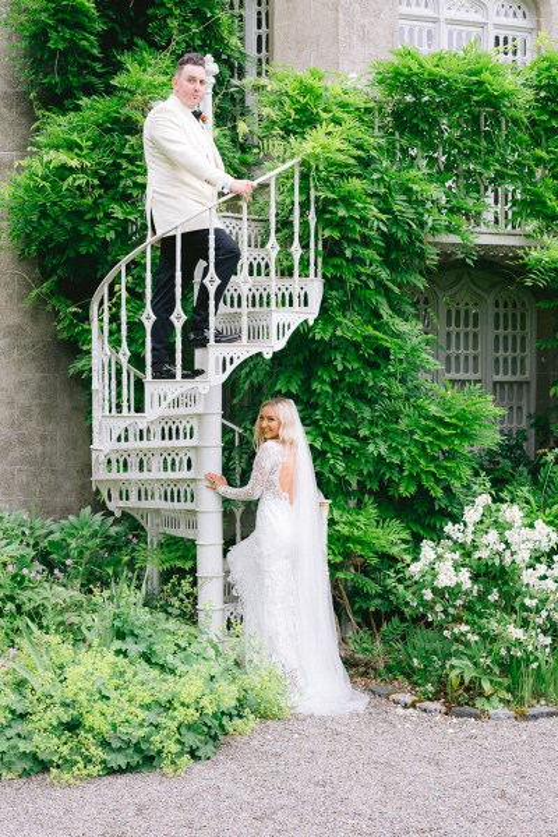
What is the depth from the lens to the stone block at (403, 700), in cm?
788.3
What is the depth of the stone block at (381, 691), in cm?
817.2
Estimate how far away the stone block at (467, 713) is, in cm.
760.2
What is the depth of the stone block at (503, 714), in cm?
754.7
